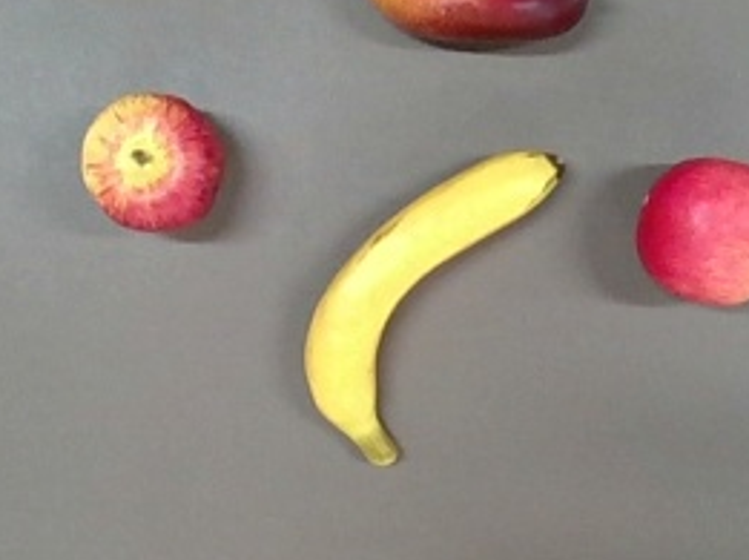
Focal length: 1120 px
If I pad the canvas so the banana ends up centred, which side needs no padding, right or left? Left.
Seen by the camera, which item is not farther right, the banana or the apple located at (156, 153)? The apple.
